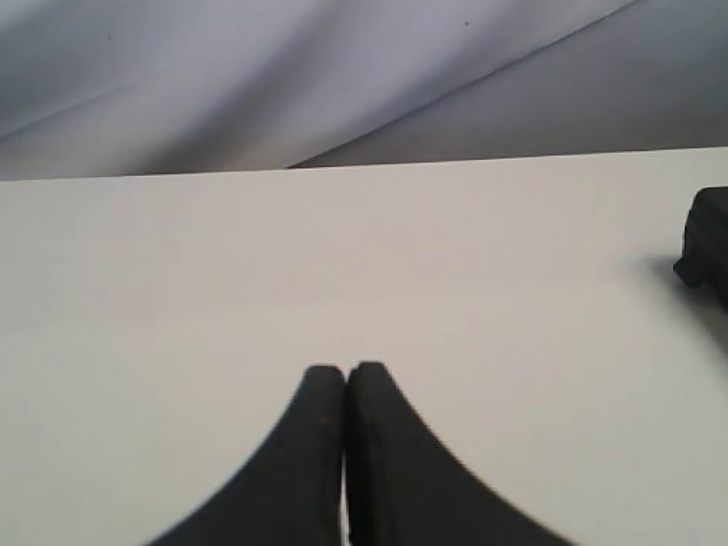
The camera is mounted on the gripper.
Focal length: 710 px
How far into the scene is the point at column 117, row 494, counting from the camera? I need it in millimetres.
353

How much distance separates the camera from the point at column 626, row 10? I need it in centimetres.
87.5

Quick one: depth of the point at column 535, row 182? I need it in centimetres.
63.1

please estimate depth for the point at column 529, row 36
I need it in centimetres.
88.2

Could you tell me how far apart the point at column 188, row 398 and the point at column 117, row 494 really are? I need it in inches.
2.8

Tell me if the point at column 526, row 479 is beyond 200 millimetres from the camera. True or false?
true

